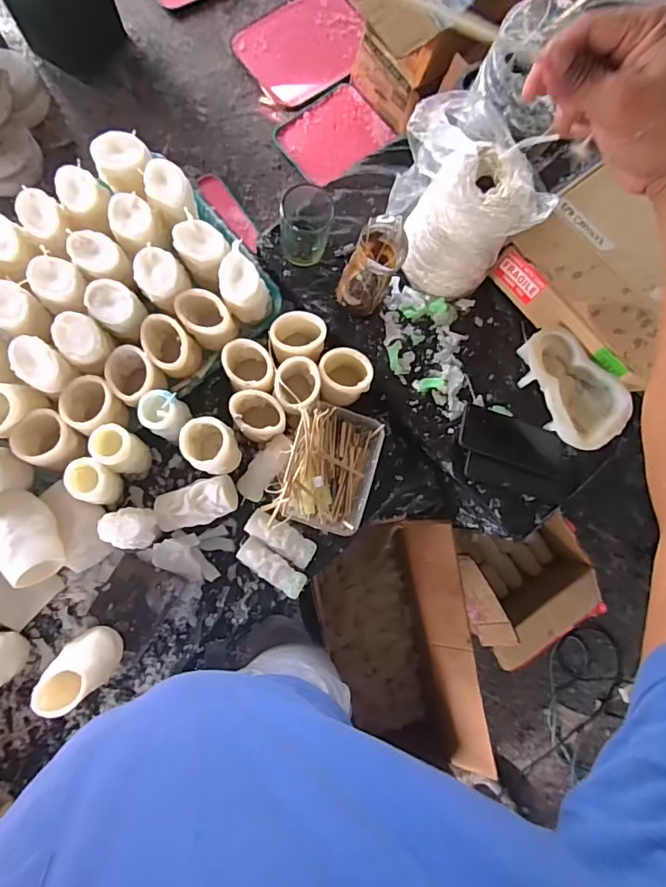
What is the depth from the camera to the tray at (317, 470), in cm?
67.8
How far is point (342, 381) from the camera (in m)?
0.675
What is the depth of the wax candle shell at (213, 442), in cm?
67.8
